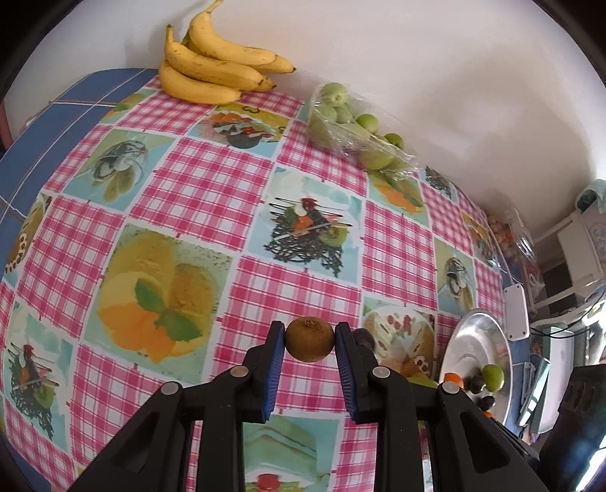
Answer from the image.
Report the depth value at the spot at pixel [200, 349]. 16.2 cm
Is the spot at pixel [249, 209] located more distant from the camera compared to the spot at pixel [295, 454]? yes
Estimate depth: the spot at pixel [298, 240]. 23.1 cm
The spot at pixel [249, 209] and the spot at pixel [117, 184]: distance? 15.5 cm
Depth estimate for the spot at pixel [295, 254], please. 22.4 cm
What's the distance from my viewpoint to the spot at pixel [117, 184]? 17.6 cm
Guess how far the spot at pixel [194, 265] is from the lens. 18.4 cm
